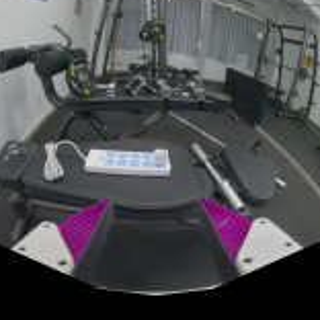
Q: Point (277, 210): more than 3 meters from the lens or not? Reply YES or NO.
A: NO
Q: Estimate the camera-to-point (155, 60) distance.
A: roughly 2.42 meters
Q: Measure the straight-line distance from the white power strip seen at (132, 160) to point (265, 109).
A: roughly 3.74 meters
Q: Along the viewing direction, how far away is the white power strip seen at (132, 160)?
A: roughly 0.63 meters
